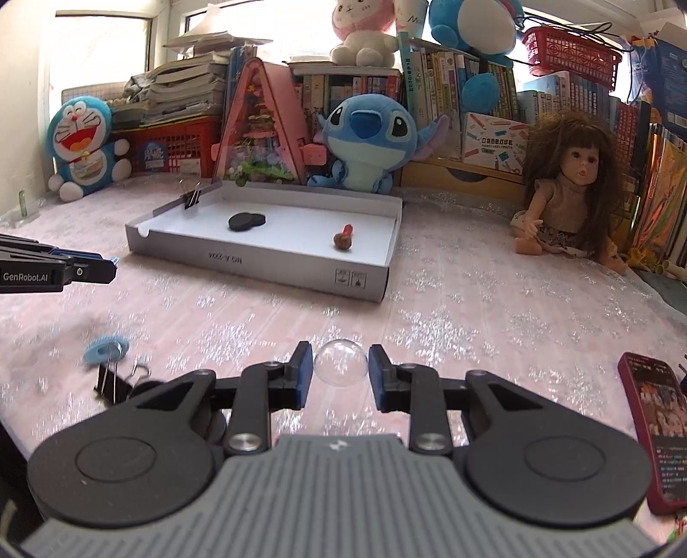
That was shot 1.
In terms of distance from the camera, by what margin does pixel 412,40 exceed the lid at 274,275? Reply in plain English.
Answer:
Pixel 412,40 sits deeper in the scene than the lid at 274,275, by 202 mm.
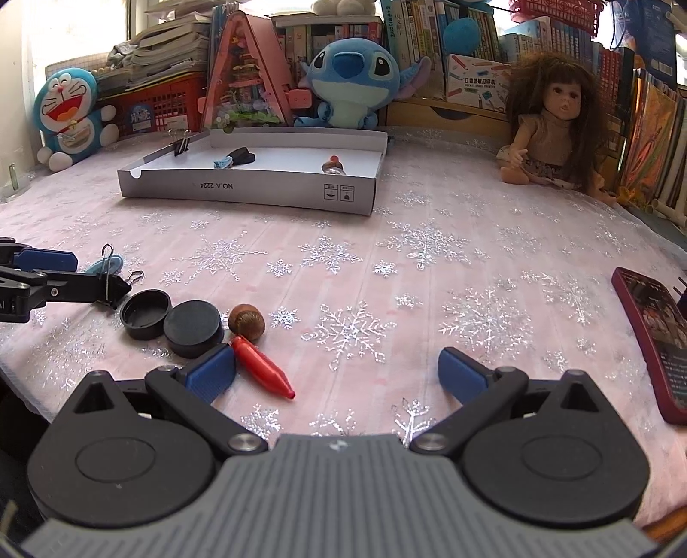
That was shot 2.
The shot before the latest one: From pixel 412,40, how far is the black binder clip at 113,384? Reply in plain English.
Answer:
As the crow flies, pixel 412,40 to the black binder clip at 113,384 is 685 mm.
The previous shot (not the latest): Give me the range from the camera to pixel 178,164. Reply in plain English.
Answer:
Measured from the camera, pixel 178,164 is 636 mm away.
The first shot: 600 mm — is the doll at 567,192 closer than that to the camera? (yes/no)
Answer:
yes
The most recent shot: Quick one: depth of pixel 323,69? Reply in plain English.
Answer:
The camera's distance to pixel 323,69 comes out to 423 mm.
